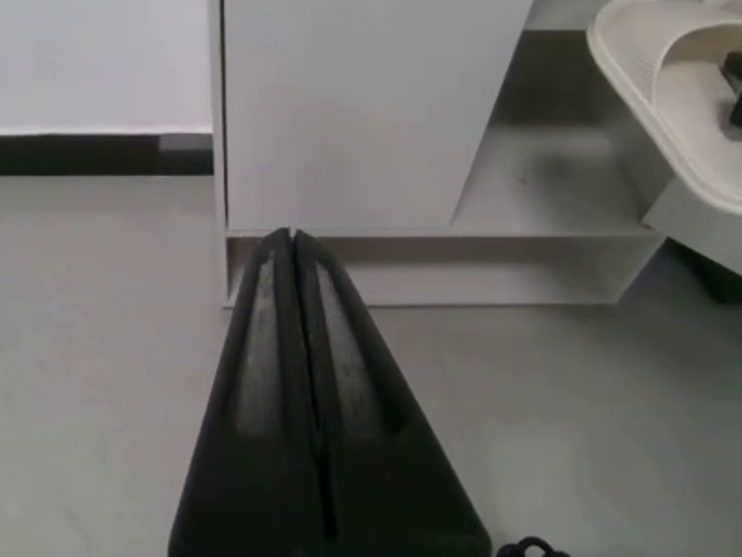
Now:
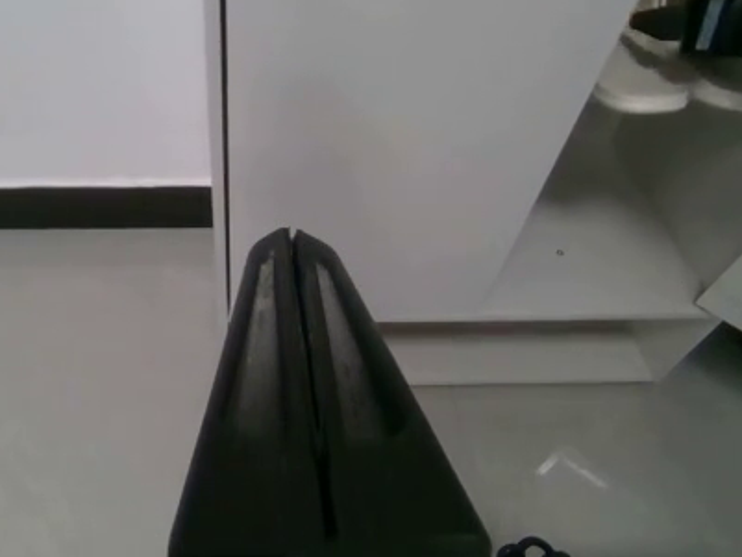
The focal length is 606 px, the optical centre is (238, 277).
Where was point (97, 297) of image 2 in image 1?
[107, 232]
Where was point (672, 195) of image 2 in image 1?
[622, 129]
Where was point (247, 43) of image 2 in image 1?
out of view
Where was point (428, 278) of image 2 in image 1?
[401, 191]
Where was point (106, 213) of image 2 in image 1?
[115, 160]
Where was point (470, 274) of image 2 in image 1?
[438, 187]
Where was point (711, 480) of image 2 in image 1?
[659, 384]
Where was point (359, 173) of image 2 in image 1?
[338, 85]
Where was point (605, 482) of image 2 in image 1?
[565, 386]
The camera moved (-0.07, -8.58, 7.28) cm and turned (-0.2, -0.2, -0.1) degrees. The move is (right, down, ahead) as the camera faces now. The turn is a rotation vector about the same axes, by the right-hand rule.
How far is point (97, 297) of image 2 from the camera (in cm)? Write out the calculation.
Same point in image 1: (107, 232)
Lens distortion: small
With the camera's turn undone = (107, 232) rotated by (0.2, 0.2, 0.1) degrees = (109, 230)
Disparity in y = 230 - 297 = -67 px
Pixels from centre = 230 - 277 = -47 px
Depth = (focal length · move down - pixels from centre · move ahead) / disparity = (606 · (-8.58) - (-47) · 7.28) / (-67) = (-5199.48 - (-342.16)) / (-67) = -4857.32 / (-67) = 72.5 cm
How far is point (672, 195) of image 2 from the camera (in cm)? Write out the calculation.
Same point in image 1: (622, 129)
Lens distortion: too large to triangulate
Depth by eye ≈ 59.5 cm
